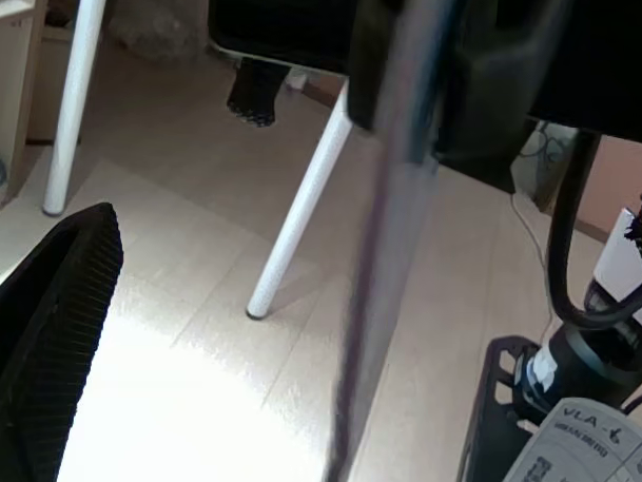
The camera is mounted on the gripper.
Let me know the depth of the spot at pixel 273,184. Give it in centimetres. Approximately 183.7 centimetres
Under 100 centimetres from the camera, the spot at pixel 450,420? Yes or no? No
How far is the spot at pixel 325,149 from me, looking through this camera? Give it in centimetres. Approximately 120.4 centimetres
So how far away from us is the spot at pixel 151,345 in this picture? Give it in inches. Approximately 49.4 inches
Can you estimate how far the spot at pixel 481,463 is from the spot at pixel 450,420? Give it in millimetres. Approximately 880 millimetres
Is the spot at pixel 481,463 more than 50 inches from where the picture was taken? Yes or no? No
